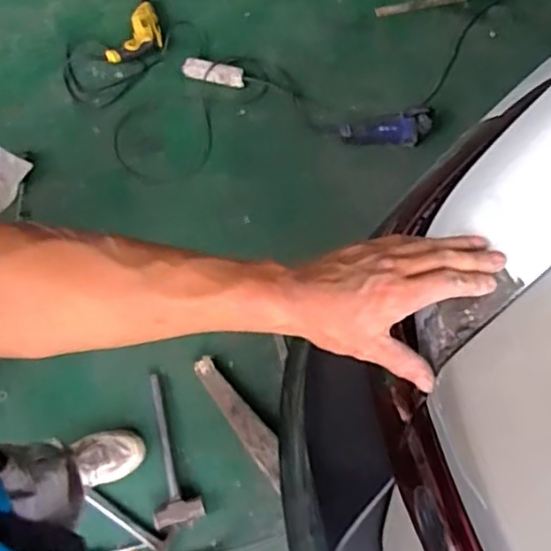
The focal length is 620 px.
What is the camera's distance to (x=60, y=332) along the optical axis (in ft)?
1.284

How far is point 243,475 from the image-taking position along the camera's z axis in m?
1.318

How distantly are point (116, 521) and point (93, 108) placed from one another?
1161 mm

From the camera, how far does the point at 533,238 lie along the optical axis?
1.681ft

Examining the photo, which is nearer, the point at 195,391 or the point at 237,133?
the point at 195,391

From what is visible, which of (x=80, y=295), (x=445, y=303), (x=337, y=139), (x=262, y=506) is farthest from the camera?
(x=337, y=139)

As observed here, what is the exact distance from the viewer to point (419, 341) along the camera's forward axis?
51.8 cm

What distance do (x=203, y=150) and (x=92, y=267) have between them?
1.560 meters

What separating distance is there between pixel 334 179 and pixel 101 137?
28.59 inches

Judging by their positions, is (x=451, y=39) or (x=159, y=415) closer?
(x=159, y=415)

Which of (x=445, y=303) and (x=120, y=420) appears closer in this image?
(x=445, y=303)

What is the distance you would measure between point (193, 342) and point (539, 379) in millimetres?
1146

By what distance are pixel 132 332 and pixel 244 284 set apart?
87 mm

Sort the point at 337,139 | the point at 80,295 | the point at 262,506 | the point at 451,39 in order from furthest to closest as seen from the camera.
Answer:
the point at 451,39, the point at 337,139, the point at 262,506, the point at 80,295

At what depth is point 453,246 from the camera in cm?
49.8

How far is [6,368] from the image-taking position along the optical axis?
146.9 cm

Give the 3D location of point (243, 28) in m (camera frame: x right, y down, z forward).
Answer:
(-0.104, -0.804, 1.978)

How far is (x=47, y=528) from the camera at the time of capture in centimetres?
68.9

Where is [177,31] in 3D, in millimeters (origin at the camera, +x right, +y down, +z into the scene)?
(-307, -763, 1896)

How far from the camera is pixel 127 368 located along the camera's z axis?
58.23 inches

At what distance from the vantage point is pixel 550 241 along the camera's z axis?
50.8 cm

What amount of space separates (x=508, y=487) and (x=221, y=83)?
162.6 centimetres

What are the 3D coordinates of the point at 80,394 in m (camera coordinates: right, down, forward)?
(-0.452, 0.272, 1.456)
